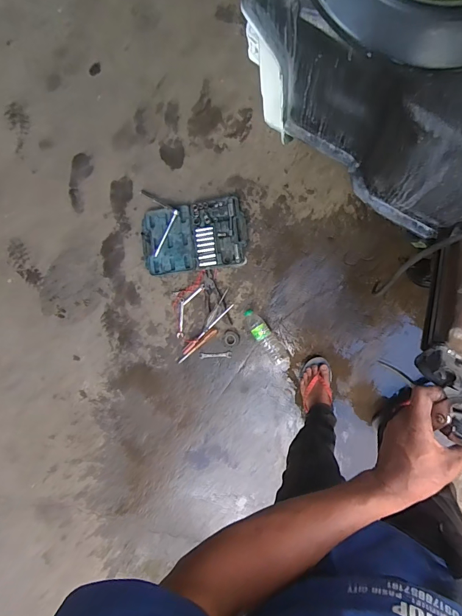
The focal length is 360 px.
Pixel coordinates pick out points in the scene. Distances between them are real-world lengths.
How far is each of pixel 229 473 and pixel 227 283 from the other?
0.698 metres

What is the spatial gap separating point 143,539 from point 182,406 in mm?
524

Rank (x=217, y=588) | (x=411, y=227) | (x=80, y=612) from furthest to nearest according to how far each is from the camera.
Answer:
(x=411, y=227), (x=217, y=588), (x=80, y=612)

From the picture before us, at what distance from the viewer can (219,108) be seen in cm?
127.6

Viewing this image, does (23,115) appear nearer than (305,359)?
No

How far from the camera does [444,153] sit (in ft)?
1.313

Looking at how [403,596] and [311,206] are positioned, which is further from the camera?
[311,206]

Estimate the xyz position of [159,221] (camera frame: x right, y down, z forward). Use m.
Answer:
(-0.259, -0.312, 1.328)

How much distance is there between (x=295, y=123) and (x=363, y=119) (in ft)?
0.455

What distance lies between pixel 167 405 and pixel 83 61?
1281 millimetres

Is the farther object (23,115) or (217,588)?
(23,115)

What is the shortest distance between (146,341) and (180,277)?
0.273 meters

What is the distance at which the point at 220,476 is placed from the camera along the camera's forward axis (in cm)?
131.4

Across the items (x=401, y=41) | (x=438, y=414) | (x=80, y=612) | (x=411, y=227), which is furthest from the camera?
(x=411, y=227)

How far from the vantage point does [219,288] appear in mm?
1303

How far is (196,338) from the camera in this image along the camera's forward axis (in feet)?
4.357

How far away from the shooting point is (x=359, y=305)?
1.220m

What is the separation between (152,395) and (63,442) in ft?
1.311

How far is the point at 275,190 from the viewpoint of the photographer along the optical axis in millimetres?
1262

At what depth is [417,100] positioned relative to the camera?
36.9cm

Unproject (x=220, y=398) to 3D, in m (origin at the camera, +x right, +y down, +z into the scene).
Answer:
(-0.036, 0.334, 1.319)

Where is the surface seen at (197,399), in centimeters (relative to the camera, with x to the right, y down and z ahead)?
(-12.4, 34.1, 133.3)

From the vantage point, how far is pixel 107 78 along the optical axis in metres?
1.325
